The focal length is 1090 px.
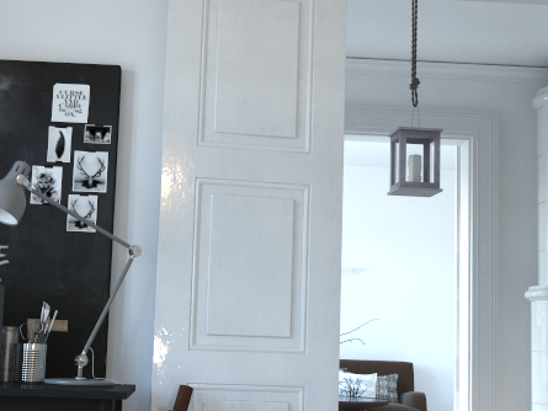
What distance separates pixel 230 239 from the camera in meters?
3.86

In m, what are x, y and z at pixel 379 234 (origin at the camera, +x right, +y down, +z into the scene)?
(1.08, 0.29, 11.18)

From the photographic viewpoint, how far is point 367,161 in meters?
11.0

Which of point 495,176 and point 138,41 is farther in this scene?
point 495,176

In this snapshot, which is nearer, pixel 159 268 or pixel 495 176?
pixel 159 268

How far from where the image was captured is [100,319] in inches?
144

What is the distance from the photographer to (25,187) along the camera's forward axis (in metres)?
3.52

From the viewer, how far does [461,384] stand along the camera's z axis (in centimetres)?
720

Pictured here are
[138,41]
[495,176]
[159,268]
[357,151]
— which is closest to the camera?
[159,268]

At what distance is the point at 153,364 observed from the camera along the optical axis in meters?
3.74

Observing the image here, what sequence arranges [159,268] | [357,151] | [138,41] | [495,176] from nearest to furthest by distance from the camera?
[159,268], [138,41], [495,176], [357,151]

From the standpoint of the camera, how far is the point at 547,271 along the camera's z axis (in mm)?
6829

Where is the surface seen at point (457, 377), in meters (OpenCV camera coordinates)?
(1.22, 1.14, 7.31)

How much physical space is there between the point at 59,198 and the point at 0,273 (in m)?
0.34

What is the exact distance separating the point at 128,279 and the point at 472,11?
3062mm

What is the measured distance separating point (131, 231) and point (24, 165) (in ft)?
1.94

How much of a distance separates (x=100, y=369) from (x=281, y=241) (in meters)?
0.78

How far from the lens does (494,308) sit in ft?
23.2

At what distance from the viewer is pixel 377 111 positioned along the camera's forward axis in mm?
7180

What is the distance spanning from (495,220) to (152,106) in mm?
3676

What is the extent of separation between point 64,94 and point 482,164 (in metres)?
3.88

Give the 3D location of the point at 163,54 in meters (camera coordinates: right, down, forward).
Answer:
(-0.41, -0.56, 4.06)

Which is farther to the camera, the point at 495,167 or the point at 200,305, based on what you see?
the point at 495,167
